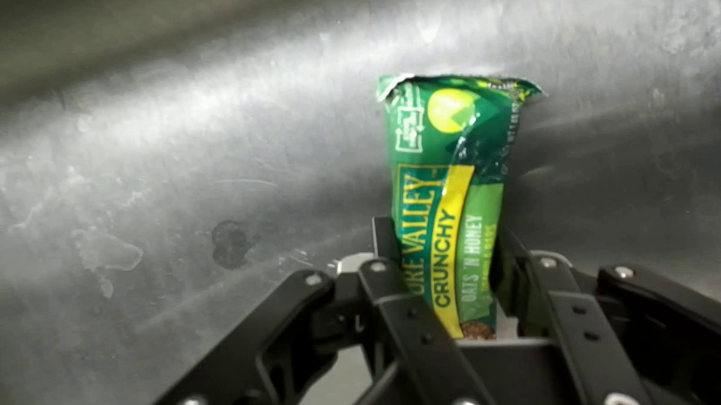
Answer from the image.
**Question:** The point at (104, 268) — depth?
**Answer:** about 0.217 m

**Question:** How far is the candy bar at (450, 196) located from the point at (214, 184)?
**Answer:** about 0.110 m

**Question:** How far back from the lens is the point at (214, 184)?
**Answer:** about 0.195 m

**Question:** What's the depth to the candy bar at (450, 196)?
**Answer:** about 0.138 m

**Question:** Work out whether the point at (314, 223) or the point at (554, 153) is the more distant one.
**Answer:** the point at (314, 223)

